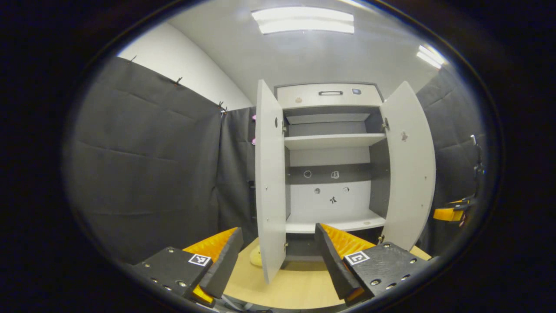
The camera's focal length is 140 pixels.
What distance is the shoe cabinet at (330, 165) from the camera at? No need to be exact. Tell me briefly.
58 centimeters from the camera.

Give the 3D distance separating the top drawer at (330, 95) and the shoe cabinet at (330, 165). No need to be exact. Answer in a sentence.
My estimate is 34 centimeters.

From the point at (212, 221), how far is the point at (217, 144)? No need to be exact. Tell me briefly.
Somewhere around 68 centimeters.

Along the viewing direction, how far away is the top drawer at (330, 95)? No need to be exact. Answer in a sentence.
It's roughly 37 centimeters from the lens.

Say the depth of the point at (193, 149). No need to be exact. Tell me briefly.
94 centimeters from the camera.

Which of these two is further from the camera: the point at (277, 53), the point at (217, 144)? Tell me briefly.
Farther: the point at (277, 53)

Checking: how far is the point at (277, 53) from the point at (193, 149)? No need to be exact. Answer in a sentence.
I'd say 200 centimeters.

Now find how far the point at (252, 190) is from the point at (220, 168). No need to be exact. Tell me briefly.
Close to 31 centimeters.

